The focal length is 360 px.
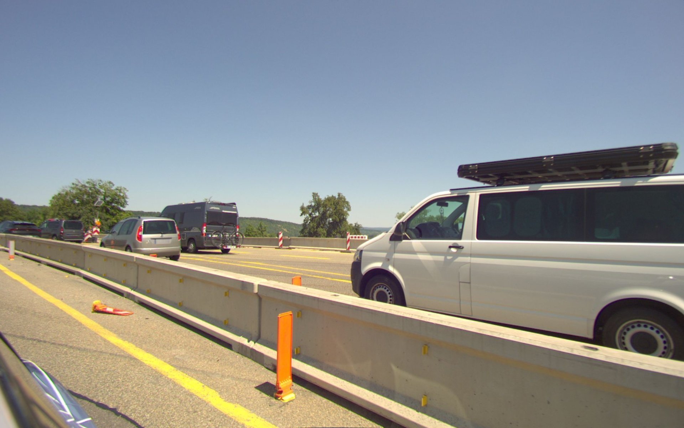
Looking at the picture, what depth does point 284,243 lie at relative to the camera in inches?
1004

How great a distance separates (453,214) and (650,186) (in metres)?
2.37

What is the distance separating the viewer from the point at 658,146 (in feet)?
11.3

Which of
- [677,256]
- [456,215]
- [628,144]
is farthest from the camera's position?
[456,215]

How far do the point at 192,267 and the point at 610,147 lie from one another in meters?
11.2

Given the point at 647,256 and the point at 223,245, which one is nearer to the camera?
the point at 647,256

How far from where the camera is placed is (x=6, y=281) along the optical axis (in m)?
8.59

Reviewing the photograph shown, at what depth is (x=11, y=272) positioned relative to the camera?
405 inches

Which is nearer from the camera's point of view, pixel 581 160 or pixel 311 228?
pixel 581 160

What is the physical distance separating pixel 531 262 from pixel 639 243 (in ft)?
3.13

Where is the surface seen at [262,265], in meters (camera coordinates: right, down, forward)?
(-2.56, 1.76, 12.25)

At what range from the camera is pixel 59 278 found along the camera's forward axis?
9.25m

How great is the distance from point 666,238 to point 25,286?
11077 mm

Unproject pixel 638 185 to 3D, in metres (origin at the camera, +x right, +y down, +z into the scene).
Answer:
(2.98, -0.26, 3.52)

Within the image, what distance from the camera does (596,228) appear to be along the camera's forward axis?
3607 millimetres

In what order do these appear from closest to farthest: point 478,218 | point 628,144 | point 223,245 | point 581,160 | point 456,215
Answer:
point 628,144 → point 581,160 → point 478,218 → point 456,215 → point 223,245

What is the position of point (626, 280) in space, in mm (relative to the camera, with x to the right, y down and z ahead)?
(2772, 626, 3396)

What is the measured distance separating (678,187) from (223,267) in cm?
1103

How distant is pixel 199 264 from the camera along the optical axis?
12.4 meters

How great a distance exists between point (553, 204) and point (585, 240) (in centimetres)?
55

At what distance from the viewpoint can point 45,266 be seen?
11.6 m

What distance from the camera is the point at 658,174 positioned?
345 cm
